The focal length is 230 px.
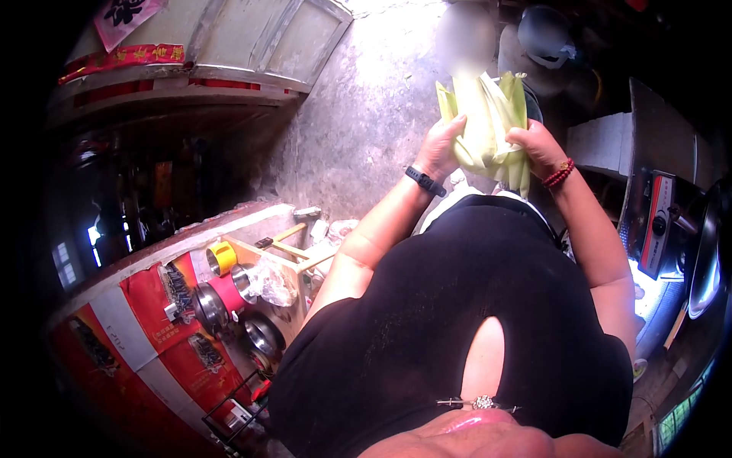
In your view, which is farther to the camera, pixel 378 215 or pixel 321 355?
pixel 378 215

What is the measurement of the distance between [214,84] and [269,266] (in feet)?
3.33

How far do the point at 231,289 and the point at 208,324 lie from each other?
9.23 inches

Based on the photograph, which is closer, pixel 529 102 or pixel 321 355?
pixel 321 355

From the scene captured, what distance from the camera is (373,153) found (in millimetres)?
1334

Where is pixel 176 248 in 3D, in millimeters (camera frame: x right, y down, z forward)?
(-1080, 88, 892)

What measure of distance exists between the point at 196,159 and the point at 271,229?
1678mm

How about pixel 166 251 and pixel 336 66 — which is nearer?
pixel 166 251

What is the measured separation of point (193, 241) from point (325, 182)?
0.95 meters

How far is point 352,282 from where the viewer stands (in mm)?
308

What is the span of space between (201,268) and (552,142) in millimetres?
1501

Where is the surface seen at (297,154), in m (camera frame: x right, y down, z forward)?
(-0.597, -0.566, 1.573)

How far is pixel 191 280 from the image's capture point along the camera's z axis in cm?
96.2

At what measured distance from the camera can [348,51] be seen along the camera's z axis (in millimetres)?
1149

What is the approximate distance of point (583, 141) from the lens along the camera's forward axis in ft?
2.05

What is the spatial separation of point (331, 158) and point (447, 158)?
4.119 ft

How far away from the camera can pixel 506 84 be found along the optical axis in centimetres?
26.5

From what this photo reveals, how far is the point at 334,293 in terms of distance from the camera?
28.7 cm

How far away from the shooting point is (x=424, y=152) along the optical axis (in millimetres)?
347

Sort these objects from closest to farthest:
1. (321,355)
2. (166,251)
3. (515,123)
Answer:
(321,355), (515,123), (166,251)

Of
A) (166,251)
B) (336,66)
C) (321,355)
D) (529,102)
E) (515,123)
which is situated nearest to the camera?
(321,355)

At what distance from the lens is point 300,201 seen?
1684 mm

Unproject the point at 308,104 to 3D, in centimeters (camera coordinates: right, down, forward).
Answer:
(-48.9, -87.6, 138.3)
